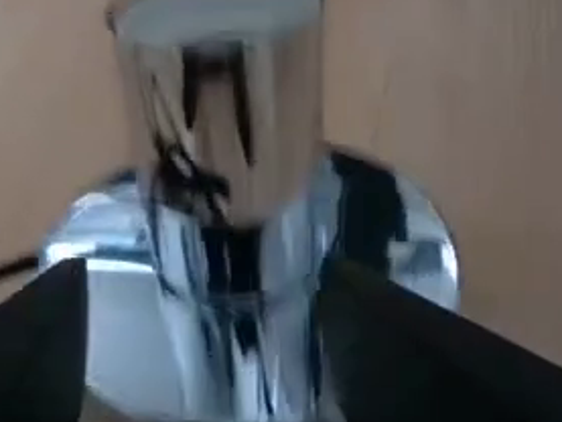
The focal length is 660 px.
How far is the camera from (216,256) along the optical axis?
130 mm

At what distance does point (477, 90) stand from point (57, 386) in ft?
0.617

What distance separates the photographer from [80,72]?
242 millimetres

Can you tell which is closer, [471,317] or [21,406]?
[21,406]

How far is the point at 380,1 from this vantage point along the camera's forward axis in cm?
26.2

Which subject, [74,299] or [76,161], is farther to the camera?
[76,161]

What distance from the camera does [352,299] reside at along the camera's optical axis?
0.097 m

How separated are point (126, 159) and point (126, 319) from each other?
8.9cm

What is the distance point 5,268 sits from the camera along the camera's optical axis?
19.3 cm

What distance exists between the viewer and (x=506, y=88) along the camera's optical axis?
23.3 centimetres

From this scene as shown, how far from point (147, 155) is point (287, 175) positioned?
0.027m

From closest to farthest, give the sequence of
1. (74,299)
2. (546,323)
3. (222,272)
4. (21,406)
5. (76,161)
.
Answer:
(21,406)
(74,299)
(222,272)
(546,323)
(76,161)

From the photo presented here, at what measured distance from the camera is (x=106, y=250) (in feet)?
0.501

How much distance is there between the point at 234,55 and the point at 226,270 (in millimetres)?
44

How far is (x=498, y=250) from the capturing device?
19.7 cm

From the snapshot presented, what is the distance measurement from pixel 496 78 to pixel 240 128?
146 millimetres

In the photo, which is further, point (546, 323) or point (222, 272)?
point (546, 323)

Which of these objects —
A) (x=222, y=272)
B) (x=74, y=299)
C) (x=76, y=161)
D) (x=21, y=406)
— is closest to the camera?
(x=21, y=406)

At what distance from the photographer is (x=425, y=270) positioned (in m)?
0.154

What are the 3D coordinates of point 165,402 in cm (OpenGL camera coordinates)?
(-2.3, -3.8, -13.1)

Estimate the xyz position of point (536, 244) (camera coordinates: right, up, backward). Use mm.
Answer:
(68, -9, -198)

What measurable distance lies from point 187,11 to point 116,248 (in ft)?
0.204

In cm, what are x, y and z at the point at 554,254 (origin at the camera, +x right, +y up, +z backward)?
(7.2, -1.1, -19.6)
